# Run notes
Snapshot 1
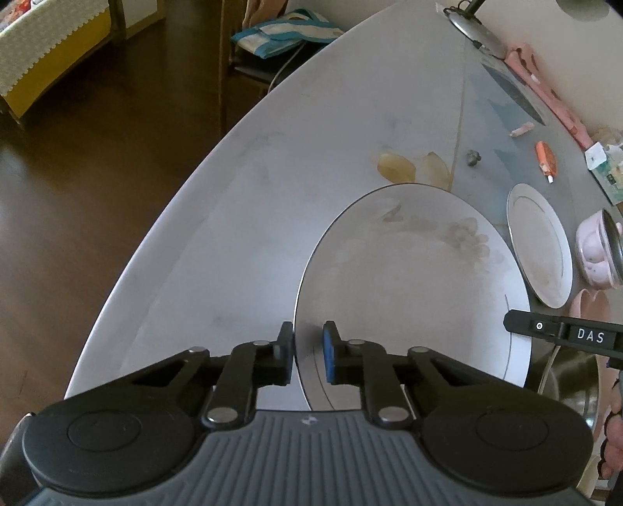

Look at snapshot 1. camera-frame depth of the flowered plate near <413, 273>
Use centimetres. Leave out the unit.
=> 19.3
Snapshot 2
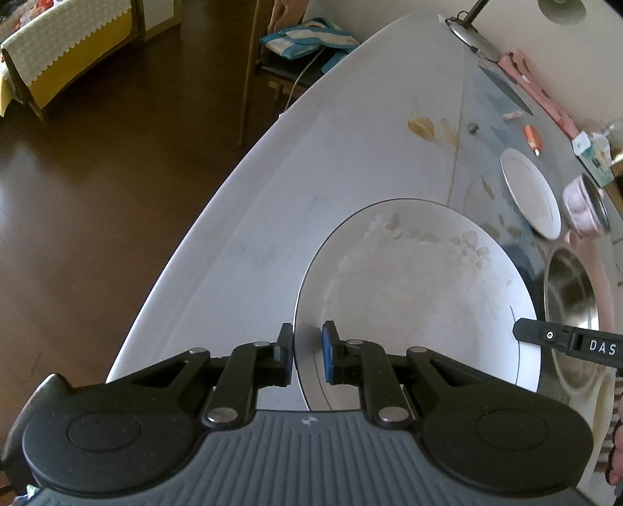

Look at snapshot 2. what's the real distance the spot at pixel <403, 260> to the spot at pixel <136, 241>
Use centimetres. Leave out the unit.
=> 97.3
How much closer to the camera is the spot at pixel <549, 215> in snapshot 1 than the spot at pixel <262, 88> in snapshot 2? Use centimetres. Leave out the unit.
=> 98.6
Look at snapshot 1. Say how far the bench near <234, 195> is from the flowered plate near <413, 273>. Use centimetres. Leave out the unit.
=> 13.7
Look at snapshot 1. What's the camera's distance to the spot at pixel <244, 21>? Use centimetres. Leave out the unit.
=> 62.7
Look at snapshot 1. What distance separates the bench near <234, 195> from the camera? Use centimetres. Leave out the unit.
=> 20.0
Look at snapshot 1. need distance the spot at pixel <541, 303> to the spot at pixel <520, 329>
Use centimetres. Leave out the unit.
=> 13.3
